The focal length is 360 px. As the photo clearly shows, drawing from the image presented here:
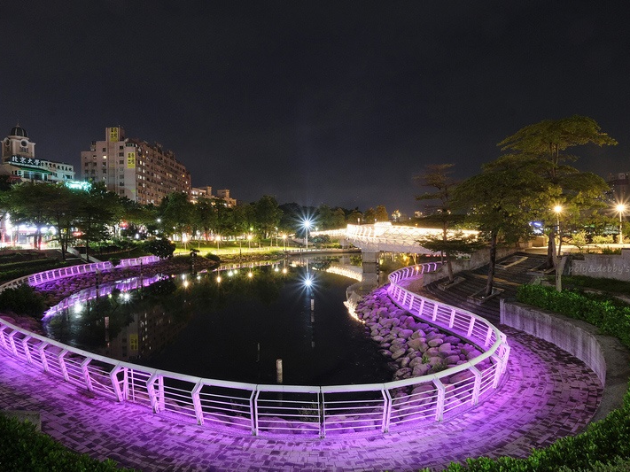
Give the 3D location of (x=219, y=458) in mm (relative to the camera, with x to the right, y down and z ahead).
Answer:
(-1933, 4480, 7122)

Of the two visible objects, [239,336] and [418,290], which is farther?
[418,290]

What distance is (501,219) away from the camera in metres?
20.7

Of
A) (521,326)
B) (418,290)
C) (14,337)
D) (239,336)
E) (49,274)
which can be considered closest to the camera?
(14,337)

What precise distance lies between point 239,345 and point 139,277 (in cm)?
3054

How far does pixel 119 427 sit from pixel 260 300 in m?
24.0

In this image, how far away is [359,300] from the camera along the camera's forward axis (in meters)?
30.4

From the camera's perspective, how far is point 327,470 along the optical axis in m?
6.88

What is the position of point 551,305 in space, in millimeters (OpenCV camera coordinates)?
(10548, 3098, 16484)

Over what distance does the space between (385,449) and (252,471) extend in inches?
111

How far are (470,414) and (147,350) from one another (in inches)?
634

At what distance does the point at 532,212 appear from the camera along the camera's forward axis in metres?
19.8

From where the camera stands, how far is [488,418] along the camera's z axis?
8.94 metres

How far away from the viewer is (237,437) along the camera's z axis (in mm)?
7936

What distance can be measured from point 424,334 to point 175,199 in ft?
222

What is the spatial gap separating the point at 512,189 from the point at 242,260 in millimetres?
55098

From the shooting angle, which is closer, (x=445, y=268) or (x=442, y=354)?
(x=442, y=354)

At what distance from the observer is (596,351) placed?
39.3 ft

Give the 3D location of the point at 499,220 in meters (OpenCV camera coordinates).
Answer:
(10.40, -0.89, 20.75)

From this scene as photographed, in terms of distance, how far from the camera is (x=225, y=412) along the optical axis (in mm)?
11968

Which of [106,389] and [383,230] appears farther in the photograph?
[383,230]

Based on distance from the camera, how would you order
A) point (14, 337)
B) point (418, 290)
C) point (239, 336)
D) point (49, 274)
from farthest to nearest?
point (49, 274), point (418, 290), point (239, 336), point (14, 337)

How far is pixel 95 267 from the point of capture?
4281cm
